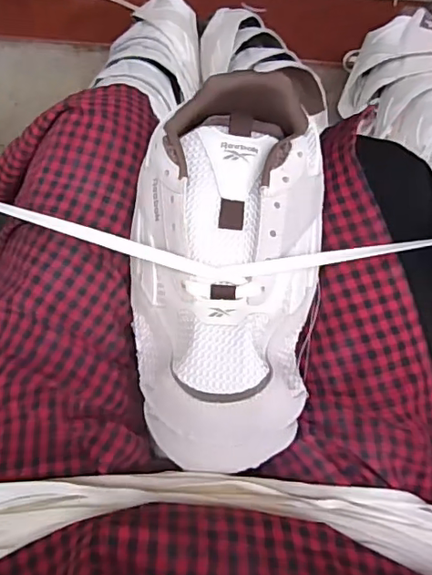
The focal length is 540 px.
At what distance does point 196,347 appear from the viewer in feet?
1.087

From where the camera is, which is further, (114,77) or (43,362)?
(114,77)

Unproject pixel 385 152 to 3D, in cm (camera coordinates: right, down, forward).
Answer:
(13.1, -10.6, 42.5)

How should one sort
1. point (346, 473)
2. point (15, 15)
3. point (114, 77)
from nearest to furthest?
point (346, 473)
point (114, 77)
point (15, 15)

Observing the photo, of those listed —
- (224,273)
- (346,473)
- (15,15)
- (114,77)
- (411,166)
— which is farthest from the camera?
(15,15)

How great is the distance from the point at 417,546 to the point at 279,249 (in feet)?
0.633

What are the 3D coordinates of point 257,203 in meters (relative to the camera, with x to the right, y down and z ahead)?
(0.025, -0.053, 0.338)

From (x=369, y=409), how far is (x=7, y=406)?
231 mm

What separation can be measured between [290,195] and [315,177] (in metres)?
0.035

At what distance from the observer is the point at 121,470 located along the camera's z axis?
1.202 ft

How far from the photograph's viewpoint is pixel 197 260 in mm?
335

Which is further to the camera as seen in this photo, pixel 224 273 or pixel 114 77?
pixel 114 77

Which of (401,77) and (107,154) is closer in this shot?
(107,154)

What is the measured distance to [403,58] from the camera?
78.3 centimetres

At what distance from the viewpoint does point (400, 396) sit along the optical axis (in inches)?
14.53

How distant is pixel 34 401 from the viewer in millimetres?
345

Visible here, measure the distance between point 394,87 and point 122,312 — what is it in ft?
2.036

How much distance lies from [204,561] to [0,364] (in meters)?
0.172

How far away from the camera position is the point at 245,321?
0.328 metres

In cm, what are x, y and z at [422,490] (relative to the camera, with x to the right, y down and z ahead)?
(12.8, 12.6, 37.6)

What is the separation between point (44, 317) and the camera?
35.6 cm

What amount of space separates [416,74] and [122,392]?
2.204ft

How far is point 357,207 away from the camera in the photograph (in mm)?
383
